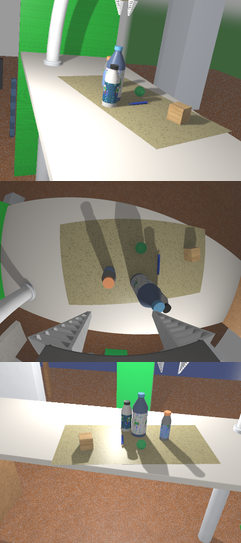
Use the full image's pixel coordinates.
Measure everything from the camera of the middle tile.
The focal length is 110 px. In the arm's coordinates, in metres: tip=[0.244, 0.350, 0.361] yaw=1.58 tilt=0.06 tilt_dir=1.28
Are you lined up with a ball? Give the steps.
Ball: at (140, 247)
Going straight down, the gripper lands at: (114, 265)
Offset right in the image ≈ 0.088 m
Offset up in the image ≈ 0.067 m
Image right, in the arm's axes = (cos(yaw), sin(yaw)) = (cos(1.58), sin(1.58)) = (-0.009, 1.000)
Image up, in the arm's axes = (-sin(yaw), cos(yaw)) = (-1.000, -0.009)
Move = offset right * image right + offset up * image up = 0.088 * (-0.009, 1.000) + 0.067 * (-1.000, -0.009) = (-0.068, 0.087) m
Target = tip + move = (0.244, 0.350) + (-0.068, 0.087) = (0.176, 0.437) m
Distance to move = sqrt((-0.068)^2 + 0.087^2) = 0.110 m
Lined up (within 0.02 m)? 0.110 >= 0.02, so no
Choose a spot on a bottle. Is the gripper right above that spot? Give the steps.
Bottle: at (108, 279)
Going straight down, the gripper lands at: (114, 265)
Offset right in the image ≈ -0.017 m
Offset up in the image ≈ -0.014 m
Image right, in the arm's axes = (cos(yaw), sin(yaw)) = (cos(1.58), sin(1.58)) = (-0.009, 1.000)
Image up, in the arm's axes = (-sin(yaw), cos(yaw)) = (-1.000, -0.009)
Move = offset right * image right + offset up * image up = -0.017 * (-0.009, 1.000) + (-0.014) * (-1.000, -0.009) = (0.014, -0.017) m
Target = tip + move = (0.244, 0.350) + (0.014, -0.017) = (0.258, 0.333) m
Distance to move = sqrt(0.014^2 + (-0.017)^2) = 0.022 m
Lined up (within 0.02 m)? 0.022 >= 0.02, so no
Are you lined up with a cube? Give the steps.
Cube: at (192, 254)
Going straight down, the gripper lands at: (114, 265)
Offset right in the image ≈ 0.306 m
Offset up in the image ≈ 0.059 m
Image right, in the arm's axes = (cos(yaw), sin(yaw)) = (cos(1.58), sin(1.58)) = (-0.009, 1.000)
Image up, in the arm's axes = (-sin(yaw), cos(yaw)) = (-1.000, -0.009)
Move = offset right * image right + offset up * image up = 0.306 * (-0.009, 1.000) + 0.059 * (-1.000, -0.009) = (-0.062, 0.305) m
Target = tip + move = (0.244, 0.350) + (-0.062, 0.305) = (0.182, 0.655) m
Distance to move = sqrt((-0.062)^2 + 0.305^2) = 0.311 m
Lined up (within 0.02 m)? 0.311 >= 0.02, so no
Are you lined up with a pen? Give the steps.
Pen: at (158, 263)
Going straight down, the gripper lands at: (114, 265)
Offset right in the image ≈ 0.173 m
Offset up in the image ≈ 0.011 m
Image right, in the arm's axes = (cos(yaw), sin(yaw)) = (cos(1.58), sin(1.58)) = (-0.009, 1.000)
Image up, in the arm's axes = (-sin(yaw), cos(yaw)) = (-1.000, -0.009)
Move = offset right * image right + offset up * image up = 0.173 * (-0.009, 1.000) + 0.011 * (-1.000, -0.009) = (-0.013, 0.173) m
Target = tip + move = (0.244, 0.350) + (-0.013, 0.173) = (0.231, 0.523) m
Distance to move = sqrt((-0.013)^2 + 0.173^2) = 0.173 m
Lined up (within 0.02 m)? 0.173 >= 0.02, so no
